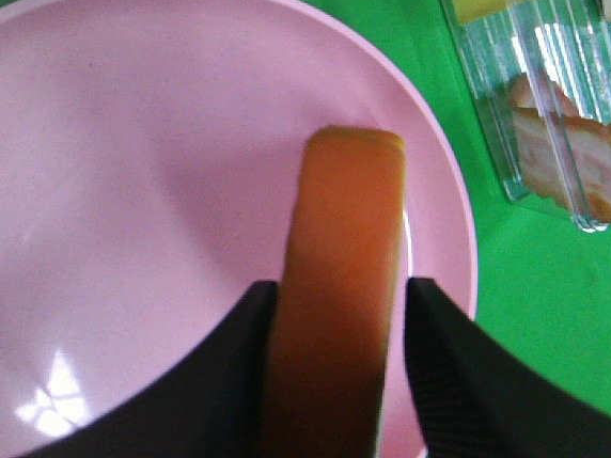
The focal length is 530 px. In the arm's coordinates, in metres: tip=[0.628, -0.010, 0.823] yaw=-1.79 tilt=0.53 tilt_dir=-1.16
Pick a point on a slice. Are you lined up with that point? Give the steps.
Slice: at (324, 380)
Where the gripper would land: (241, 250)
Gap right in the picture ≈ -0.015 m (as if seen from straight overhead; perspective puts the point's pixel right of the landing spot)
Gap up in the picture ≈ -0.002 m
Picture right, in the arm's axes = (cos(yaw), sin(yaw)) = (cos(-1.79), sin(-1.79)) = (-0.217, -0.976)
Picture up, in the arm's axes = (-sin(yaw), cos(yaw)) = (0.976, -0.217)
Move = gap right * picture right + gap up * picture up = -0.015 * (-0.217, -0.976) + (-0.002) * (0.976, -0.217) = (0.001, 0.015) m
Target = tip + move = (0.628, -0.010) + (0.001, 0.015) = (0.629, 0.005) m
Length of the move = sqrt(0.001^2 + 0.015^2) = 0.015 m
Lined up (within 0.02 m)? 0.015 < 0.02, so yes
